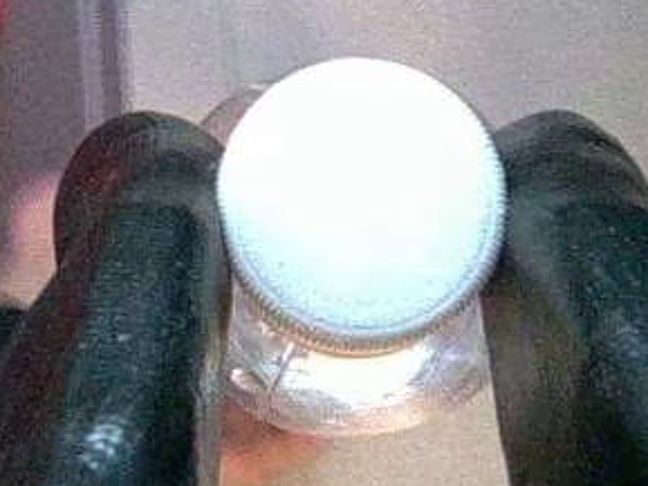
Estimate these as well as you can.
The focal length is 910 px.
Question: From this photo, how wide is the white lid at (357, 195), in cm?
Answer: 2.7cm.

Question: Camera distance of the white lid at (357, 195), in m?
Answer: 0.086m.

